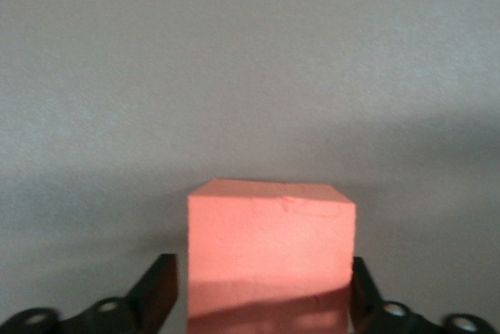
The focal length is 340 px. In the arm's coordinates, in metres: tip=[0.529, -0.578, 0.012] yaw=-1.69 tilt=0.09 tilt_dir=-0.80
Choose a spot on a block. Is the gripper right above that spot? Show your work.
Block: at (271, 245)
Spot straight below the gripper: (261, 280)
Offset right in the image ≈ 0.005 m
Offset up in the image ≈ 0.027 m
Image right, in the arm's axes = (cos(yaw), sin(yaw)) = (cos(-1.69), sin(-1.69)) = (-0.119, -0.993)
Image up, in the arm's axes = (-sin(yaw), cos(yaw)) = (0.993, -0.119)
Move = offset right × image right + offset up × image up = 0.005 × (-0.119, -0.993) + 0.027 × (0.993, -0.119) = (0.026, -0.008) m
Target = tip + move = (0.529, -0.578) + (0.026, -0.008) = (0.555, -0.586) m
Distance to move = √(0.026² + (-0.008)²) = 0.027 m
Lined up (within 0.02 m)? 0.027 ≥ 0.02, so no
